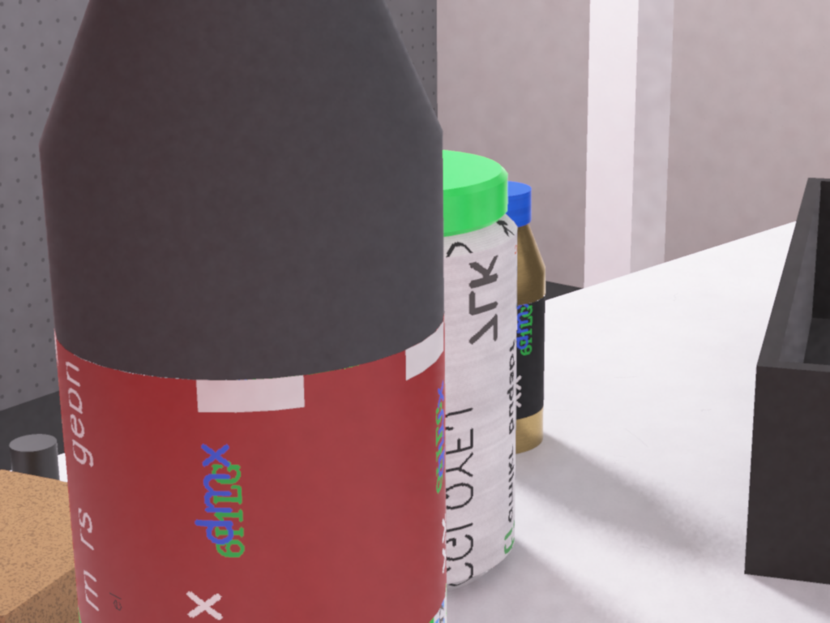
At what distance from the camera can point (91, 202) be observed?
0.851 ft

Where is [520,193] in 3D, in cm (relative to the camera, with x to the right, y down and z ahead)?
(4.2, -4.7, 59.3)

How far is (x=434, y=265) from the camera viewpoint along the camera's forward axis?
0.924 ft

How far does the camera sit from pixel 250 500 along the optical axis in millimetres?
268

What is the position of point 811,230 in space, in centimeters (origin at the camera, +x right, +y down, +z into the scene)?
(18.1, -3.7, 68.7)

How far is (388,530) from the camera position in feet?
0.923

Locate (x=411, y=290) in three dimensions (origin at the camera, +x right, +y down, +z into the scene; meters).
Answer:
(-0.001, -0.004, 0.274)

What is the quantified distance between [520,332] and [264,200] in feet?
1.169

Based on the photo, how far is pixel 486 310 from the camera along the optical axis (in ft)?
1.565

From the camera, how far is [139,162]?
25.3 cm

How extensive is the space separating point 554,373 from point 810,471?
22.5 cm

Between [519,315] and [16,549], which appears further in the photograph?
[519,315]

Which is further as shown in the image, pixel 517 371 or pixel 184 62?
pixel 517 371

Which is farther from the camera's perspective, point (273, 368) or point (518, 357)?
point (518, 357)

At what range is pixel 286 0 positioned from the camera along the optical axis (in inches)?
10.07

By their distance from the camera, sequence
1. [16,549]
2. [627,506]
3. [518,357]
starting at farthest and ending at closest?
[518,357] → [627,506] → [16,549]

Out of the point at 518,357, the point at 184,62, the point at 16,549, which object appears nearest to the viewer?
the point at 184,62

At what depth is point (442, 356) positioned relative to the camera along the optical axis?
0.293 m

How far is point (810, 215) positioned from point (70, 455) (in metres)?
0.474

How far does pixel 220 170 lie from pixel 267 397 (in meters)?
0.041

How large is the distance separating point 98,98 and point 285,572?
0.297ft

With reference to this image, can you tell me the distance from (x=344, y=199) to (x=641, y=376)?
0.464 meters

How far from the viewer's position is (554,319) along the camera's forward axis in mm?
790
